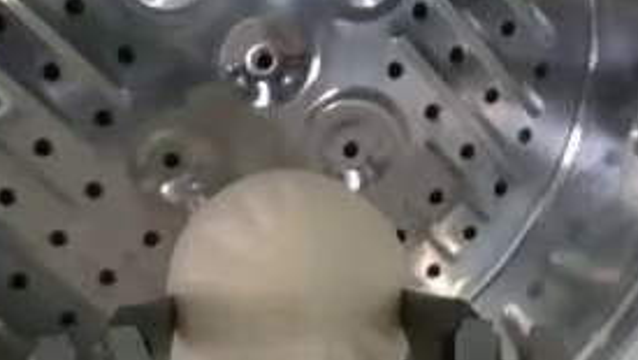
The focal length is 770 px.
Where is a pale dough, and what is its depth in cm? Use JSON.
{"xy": [291, 277], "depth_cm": 22.5}
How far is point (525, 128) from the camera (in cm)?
31.5
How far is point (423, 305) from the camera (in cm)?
22.1
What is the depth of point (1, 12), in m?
0.263
